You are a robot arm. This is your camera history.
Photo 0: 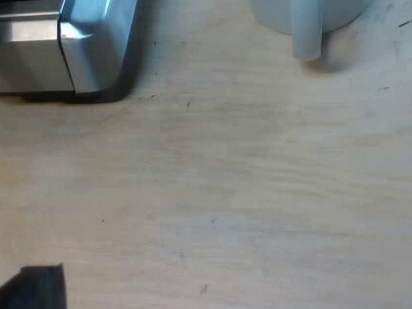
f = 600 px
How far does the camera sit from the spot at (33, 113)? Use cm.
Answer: Somewhere near 38.0 centimetres.
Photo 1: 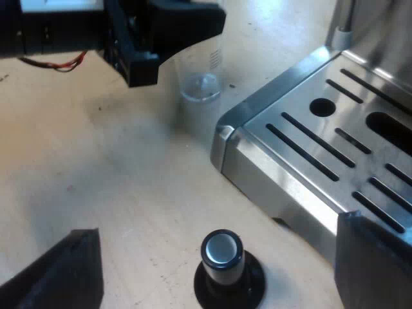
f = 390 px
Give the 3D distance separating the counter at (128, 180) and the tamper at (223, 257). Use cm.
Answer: Roughly 14.9 centimetres.
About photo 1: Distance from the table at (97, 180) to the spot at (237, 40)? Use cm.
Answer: 21.4 centimetres
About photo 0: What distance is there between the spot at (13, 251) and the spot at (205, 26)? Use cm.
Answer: 18.3 centimetres
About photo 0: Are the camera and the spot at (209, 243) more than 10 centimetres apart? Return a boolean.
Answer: True
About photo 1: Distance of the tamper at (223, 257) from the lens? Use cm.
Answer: Depth: 22.1 centimetres.
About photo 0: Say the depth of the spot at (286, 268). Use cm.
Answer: The camera is 29.1 centimetres from the spot at (286, 268).
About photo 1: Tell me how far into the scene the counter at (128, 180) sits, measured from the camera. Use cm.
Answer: I'd estimate 34.2 centimetres.
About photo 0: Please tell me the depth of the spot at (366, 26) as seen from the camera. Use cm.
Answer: It's 36.8 centimetres away.
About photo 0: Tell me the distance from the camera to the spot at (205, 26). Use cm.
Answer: Around 39.4 centimetres.
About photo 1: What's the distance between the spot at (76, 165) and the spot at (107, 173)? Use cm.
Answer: I get 3.3 centimetres.
